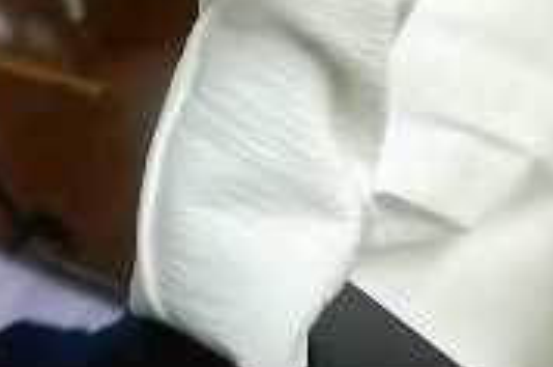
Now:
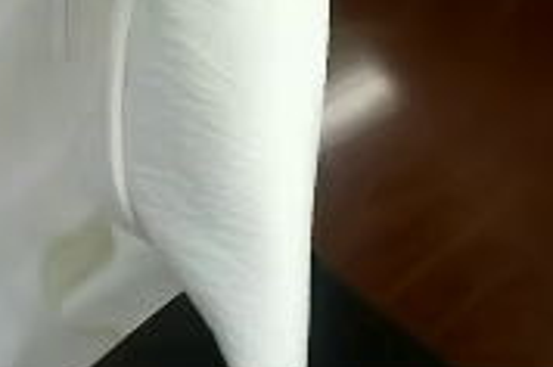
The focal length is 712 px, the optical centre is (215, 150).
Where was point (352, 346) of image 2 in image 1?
on the gripper
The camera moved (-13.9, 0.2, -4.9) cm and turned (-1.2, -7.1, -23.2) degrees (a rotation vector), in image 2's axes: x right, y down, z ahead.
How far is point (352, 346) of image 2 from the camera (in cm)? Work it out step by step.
Match in image 1: it moves with the camera, so can't triangulate
Estimated depth ≈ 11.4 cm
